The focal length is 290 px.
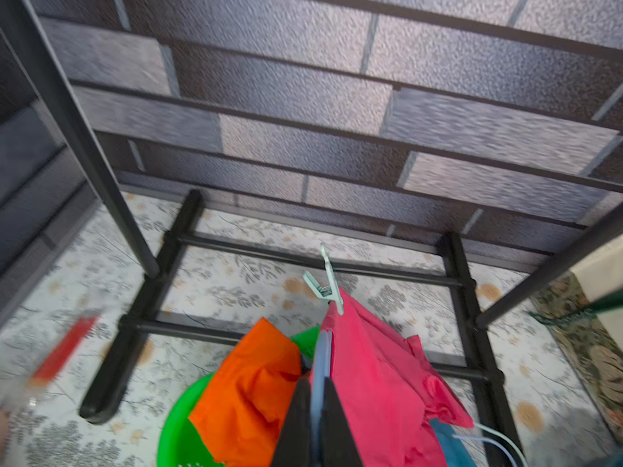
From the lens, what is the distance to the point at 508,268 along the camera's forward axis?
637 millimetres

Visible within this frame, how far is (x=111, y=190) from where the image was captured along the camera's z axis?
13.15 inches

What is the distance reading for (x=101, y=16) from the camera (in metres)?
0.411

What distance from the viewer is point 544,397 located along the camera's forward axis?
18.75 inches

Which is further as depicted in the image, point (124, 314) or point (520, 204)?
point (520, 204)

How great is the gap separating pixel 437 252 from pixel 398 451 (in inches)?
16.13

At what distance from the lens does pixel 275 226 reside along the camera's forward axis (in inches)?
24.20

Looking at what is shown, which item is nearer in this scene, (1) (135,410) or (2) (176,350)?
(1) (135,410)

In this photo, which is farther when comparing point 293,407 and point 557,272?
point 557,272

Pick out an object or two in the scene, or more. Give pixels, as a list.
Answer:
- light blue hanger (319, 362)

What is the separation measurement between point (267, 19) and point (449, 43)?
0.817 feet

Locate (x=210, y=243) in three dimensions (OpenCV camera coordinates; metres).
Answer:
(-0.189, 0.017, 0.543)

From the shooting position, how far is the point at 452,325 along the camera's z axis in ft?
1.743

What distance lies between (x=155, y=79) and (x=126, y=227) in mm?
249

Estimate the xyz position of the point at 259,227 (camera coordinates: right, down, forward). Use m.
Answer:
(-0.110, -0.013, 0.609)

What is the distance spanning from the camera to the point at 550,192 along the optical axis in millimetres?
531

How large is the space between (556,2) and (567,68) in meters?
0.088

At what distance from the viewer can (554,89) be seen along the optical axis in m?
0.409
